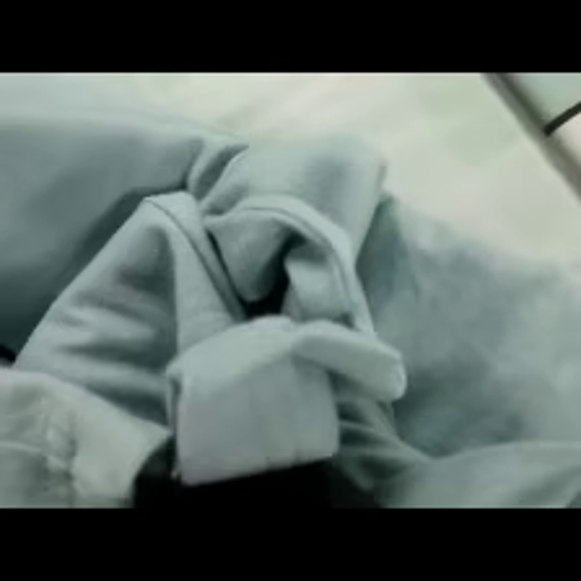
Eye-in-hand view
Q: The spot at (579, 216) is how far from the camera? Answer in a sentence.
A: Judging by eye, the spot at (579, 216) is 204mm from the camera.
